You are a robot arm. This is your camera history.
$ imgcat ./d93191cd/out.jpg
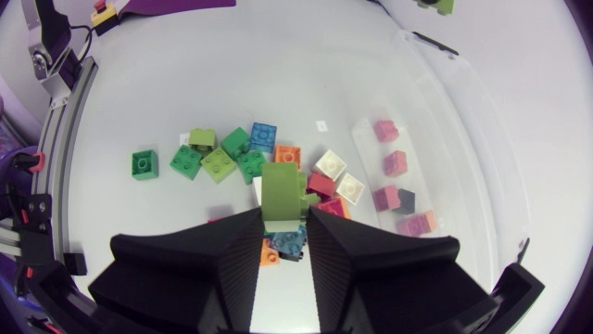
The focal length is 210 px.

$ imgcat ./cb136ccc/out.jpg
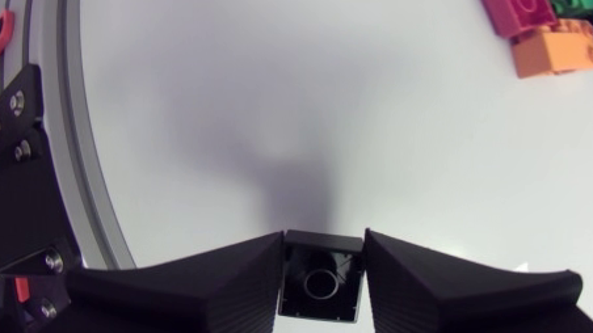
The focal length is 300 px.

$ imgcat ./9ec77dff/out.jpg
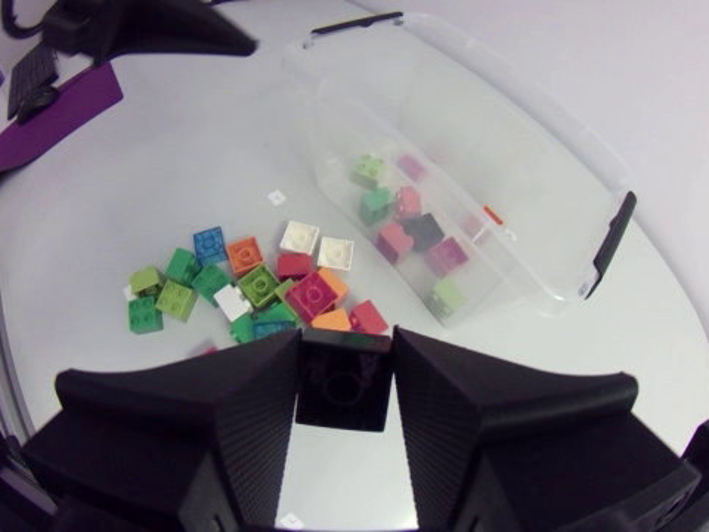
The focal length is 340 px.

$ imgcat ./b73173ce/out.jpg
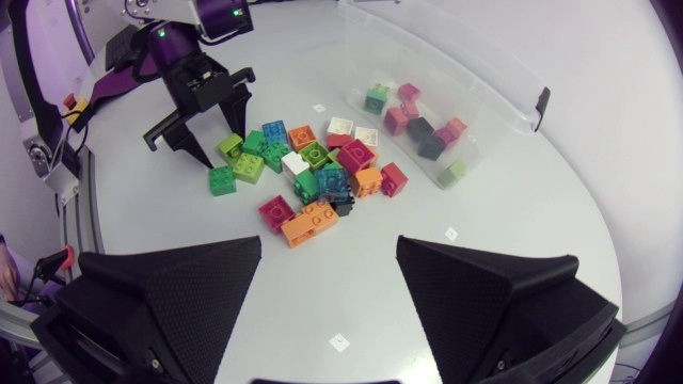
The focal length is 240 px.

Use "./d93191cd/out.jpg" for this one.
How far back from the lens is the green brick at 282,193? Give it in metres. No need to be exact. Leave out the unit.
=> 0.10
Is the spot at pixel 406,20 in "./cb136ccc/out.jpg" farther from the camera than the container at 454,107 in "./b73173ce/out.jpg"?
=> No.
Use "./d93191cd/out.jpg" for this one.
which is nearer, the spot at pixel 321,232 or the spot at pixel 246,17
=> spot at pixel 321,232
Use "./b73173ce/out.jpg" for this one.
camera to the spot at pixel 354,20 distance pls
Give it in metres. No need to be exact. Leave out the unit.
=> 0.25
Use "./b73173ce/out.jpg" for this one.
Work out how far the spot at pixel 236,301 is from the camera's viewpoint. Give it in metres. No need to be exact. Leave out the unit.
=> 0.08
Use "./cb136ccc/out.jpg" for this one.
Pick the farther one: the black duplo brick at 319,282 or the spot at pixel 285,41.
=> spot at pixel 285,41
